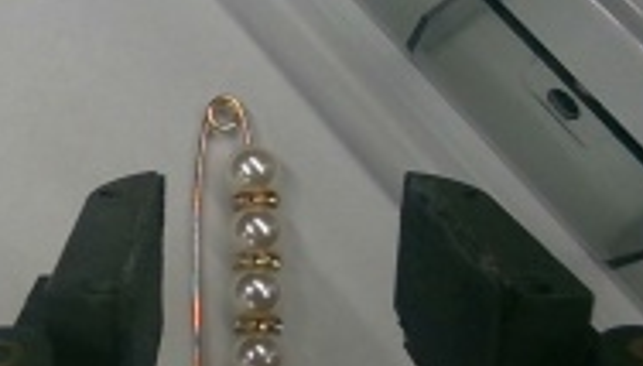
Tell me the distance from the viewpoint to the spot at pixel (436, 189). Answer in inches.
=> 3.8 inches
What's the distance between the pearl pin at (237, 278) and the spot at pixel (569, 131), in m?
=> 0.067 meters
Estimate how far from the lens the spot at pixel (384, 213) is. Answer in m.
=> 0.164 meters
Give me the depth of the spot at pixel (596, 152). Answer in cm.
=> 13.3 centimeters
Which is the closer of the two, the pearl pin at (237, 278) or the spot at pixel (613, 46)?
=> The pearl pin at (237, 278)
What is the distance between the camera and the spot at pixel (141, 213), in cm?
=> 8.8 centimeters
